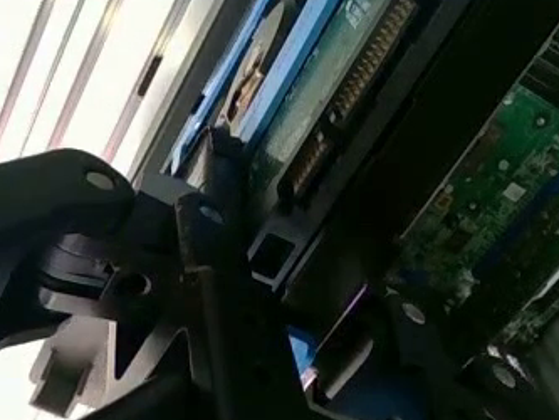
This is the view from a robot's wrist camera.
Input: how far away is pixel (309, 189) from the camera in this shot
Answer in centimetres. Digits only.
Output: 12.9
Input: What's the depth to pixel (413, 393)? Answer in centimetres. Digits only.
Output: 10.2
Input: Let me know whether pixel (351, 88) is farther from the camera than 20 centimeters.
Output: no
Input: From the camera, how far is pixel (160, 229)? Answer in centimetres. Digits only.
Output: 11.7
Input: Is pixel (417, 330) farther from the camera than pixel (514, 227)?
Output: no
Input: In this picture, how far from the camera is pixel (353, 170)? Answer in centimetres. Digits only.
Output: 12.5
